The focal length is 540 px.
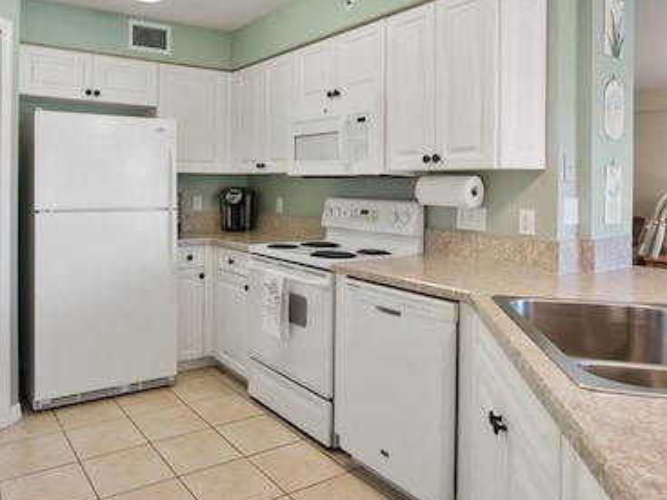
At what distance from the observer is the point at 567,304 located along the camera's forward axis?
1852mm

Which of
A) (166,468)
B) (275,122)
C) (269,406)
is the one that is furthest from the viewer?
(275,122)

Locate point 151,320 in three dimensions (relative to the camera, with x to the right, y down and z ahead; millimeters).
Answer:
(-1109, 430, 3195)

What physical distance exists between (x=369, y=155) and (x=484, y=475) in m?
1.62

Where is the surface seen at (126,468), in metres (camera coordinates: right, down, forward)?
(-0.93, 0.97, 2.37)

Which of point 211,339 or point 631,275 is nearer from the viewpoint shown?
point 631,275

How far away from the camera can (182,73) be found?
3.69 m

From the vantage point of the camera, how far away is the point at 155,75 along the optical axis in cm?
355

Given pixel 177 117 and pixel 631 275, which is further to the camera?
pixel 177 117

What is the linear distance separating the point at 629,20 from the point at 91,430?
10.8 feet

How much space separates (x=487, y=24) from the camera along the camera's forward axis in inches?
92.5

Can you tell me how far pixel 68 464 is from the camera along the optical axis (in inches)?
92.7

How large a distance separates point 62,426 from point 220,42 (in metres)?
2.82

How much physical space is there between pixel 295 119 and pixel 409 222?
3.33ft

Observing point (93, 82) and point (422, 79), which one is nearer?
point (422, 79)

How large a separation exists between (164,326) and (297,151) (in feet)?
4.44

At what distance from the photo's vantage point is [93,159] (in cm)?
286

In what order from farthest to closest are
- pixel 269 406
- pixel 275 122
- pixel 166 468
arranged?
pixel 275 122 → pixel 269 406 → pixel 166 468

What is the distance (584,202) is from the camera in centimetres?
261

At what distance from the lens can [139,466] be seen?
240 centimetres

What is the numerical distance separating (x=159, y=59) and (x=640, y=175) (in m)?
5.96

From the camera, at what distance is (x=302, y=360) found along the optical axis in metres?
2.78

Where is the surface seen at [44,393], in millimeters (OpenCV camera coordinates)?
(-1587, 790, 2824)
